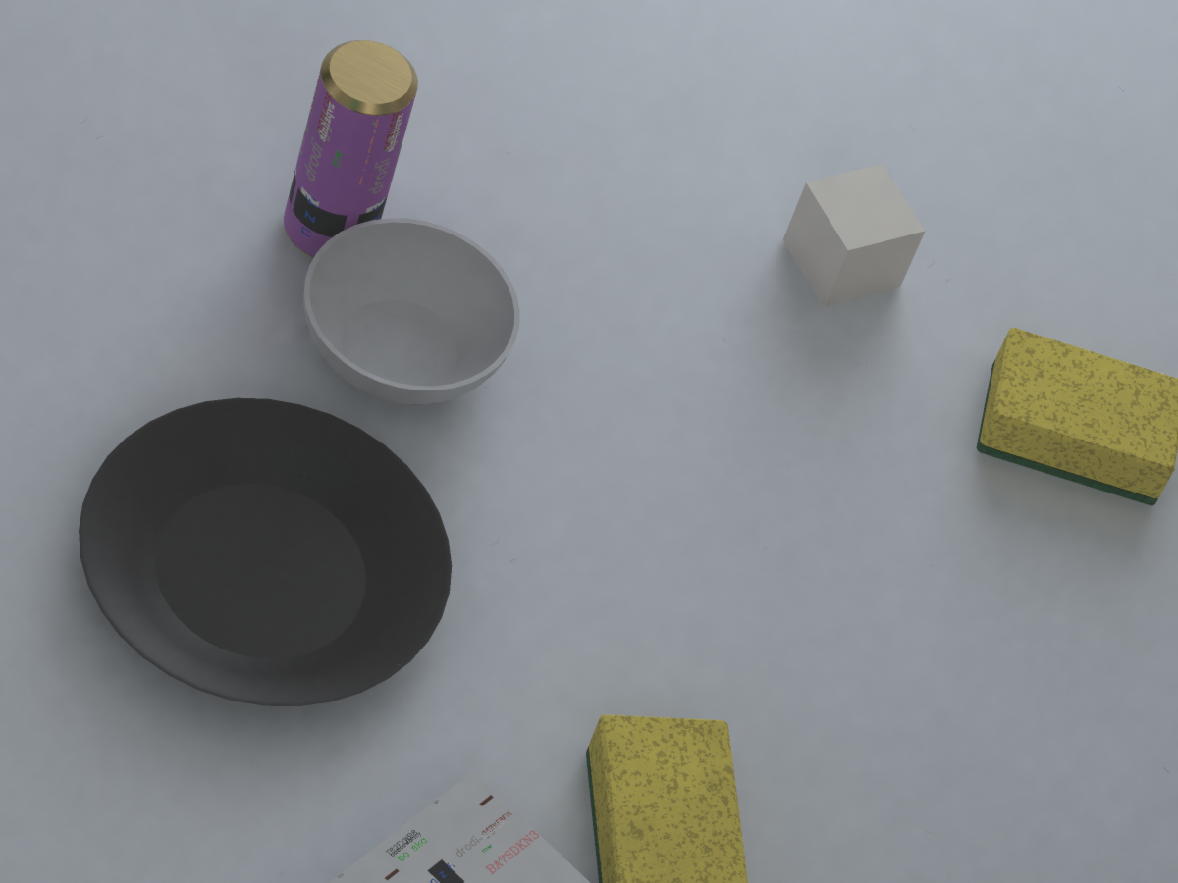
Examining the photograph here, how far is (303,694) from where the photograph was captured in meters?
2.098

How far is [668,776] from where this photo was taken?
2099 mm

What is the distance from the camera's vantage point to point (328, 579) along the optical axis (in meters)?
2.164

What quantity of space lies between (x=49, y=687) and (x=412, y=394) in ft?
0.857

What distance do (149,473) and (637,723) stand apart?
0.956ft

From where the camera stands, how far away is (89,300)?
2.246 meters

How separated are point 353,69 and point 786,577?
0.361 metres

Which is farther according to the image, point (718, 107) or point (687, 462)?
point (718, 107)

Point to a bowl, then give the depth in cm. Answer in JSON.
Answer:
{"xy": [409, 310], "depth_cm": 228.6}

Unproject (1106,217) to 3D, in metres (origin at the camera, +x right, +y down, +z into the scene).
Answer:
(0.308, -0.134, 2.451)

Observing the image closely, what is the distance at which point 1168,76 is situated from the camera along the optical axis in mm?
2535

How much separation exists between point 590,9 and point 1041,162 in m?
0.285

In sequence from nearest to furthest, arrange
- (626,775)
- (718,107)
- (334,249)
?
(626,775) < (334,249) < (718,107)

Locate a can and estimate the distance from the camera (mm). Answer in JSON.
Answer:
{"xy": [349, 142], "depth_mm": 2216}

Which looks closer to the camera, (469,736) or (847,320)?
(469,736)

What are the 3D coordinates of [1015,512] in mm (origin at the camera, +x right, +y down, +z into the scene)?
(238, 40, 2299)

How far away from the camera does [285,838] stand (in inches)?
81.43

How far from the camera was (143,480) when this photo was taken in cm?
216.4

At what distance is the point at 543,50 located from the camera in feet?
7.980
